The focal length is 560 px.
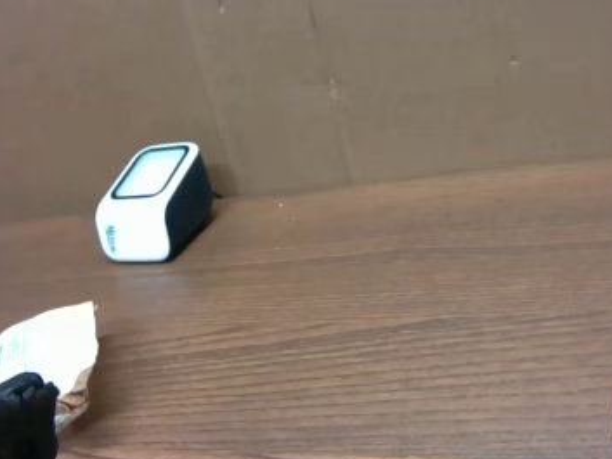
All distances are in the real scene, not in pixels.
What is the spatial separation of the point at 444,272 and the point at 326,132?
0.826ft

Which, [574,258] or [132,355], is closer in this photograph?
[574,258]

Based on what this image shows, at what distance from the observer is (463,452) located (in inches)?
11.95

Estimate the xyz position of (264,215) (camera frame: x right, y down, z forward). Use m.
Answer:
(-0.045, -0.016, 0.644)

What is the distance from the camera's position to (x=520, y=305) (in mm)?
396

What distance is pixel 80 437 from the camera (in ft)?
1.301

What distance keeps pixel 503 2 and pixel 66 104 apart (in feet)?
1.773

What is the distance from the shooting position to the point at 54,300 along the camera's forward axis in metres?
0.587

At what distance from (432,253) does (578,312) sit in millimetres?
139

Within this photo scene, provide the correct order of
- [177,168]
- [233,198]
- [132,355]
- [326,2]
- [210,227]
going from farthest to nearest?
[233,198] > [210,227] > [177,168] > [326,2] > [132,355]

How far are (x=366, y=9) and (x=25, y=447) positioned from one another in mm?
544

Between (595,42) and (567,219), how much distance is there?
18.0 cm

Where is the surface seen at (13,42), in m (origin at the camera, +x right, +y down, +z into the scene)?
(-0.359, -0.231, 0.707)

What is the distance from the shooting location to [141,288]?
0.564 m

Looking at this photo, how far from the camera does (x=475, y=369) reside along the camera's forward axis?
35.4 centimetres

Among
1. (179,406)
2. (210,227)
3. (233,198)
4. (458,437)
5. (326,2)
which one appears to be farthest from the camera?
(233,198)

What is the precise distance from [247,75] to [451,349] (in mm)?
398

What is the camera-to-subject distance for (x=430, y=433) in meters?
0.321

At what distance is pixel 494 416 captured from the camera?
0.319m

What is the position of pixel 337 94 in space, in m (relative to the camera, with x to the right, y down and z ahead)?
(0.036, -0.150, 0.614)

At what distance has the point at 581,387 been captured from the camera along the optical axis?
31.9cm

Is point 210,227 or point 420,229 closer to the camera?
point 420,229

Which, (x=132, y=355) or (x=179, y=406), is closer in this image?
(x=179, y=406)
